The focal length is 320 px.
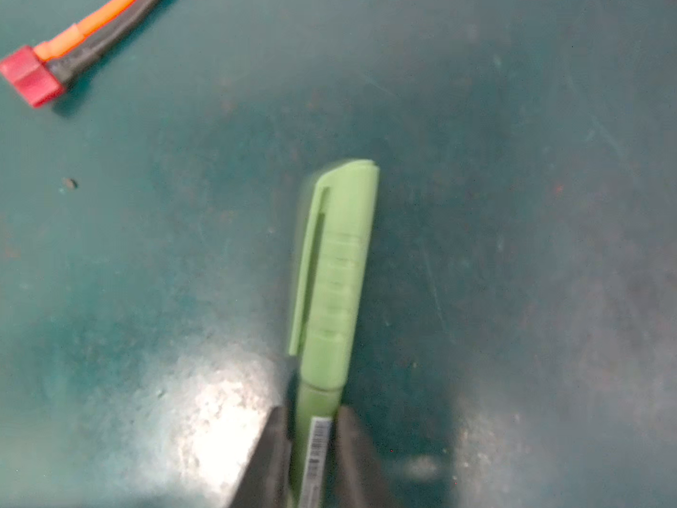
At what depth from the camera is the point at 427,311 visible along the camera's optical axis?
0.323ft

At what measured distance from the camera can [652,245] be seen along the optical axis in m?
0.095

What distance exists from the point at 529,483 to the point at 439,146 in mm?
94

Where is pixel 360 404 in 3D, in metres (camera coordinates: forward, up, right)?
(0.101, -0.043, 0.006)

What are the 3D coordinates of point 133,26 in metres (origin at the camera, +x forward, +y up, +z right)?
(0.096, 0.069, -0.066)

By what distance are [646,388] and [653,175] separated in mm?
55

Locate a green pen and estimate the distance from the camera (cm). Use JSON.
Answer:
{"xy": [317, 399], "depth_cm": 8.8}

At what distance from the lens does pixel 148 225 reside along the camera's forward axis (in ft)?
0.333

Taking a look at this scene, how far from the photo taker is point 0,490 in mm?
109

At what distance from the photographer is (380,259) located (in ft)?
0.323

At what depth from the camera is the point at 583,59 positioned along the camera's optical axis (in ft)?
0.306

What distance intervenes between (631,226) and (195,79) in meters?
0.134

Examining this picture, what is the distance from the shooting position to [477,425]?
0.327 ft

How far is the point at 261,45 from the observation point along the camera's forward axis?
0.319ft

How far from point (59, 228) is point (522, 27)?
0.157 meters
